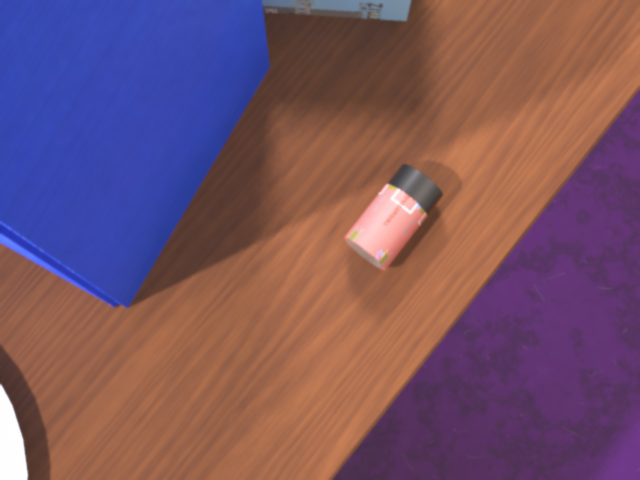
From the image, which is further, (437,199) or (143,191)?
(437,199)

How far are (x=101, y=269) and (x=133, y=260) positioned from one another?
0.065 meters

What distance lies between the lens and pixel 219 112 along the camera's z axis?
0.737 m

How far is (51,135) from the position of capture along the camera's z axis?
0.471 metres

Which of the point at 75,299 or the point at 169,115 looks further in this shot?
the point at 75,299

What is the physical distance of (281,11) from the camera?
81.3 centimetres

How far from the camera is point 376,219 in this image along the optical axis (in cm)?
76.3

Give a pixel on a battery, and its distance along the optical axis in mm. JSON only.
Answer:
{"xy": [394, 216], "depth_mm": 762}

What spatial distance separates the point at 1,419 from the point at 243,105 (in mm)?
250

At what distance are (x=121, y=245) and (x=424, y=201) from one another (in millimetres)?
199

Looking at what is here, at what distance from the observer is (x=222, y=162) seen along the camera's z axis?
31.52 inches

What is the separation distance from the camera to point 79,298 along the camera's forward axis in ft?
2.579

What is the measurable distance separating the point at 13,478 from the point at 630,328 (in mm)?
1163

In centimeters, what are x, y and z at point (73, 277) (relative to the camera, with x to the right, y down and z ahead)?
(-13.0, 2.0, 64.5)

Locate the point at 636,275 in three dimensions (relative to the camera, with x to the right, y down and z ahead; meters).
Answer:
(0.450, 0.051, 1.741)

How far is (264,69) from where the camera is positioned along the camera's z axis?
0.798 metres

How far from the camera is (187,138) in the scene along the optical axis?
693 mm
